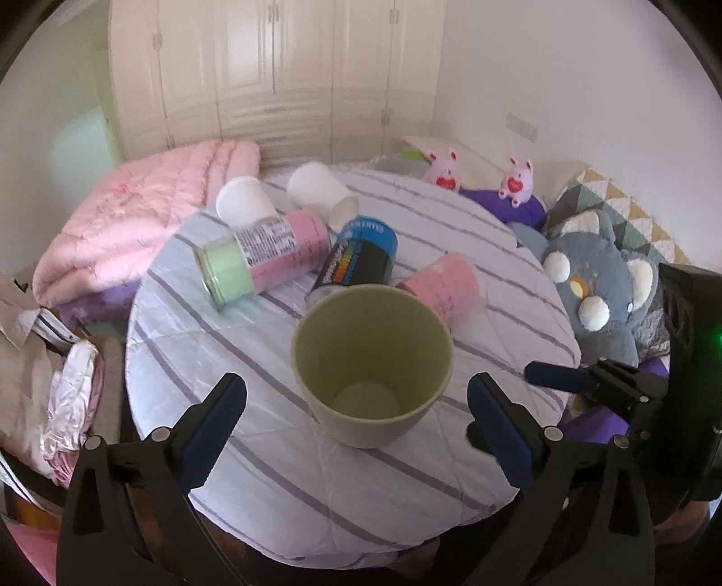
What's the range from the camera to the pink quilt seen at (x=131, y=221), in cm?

about 64 centimeters

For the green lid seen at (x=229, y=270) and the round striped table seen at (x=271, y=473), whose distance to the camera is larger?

the green lid

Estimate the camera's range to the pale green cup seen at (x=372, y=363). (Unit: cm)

about 20 centimeters

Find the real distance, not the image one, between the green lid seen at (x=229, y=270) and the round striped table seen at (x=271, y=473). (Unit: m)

about 0.17 meters

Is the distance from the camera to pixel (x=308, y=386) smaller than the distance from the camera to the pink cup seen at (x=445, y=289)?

yes

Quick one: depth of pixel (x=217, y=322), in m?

about 0.25 meters

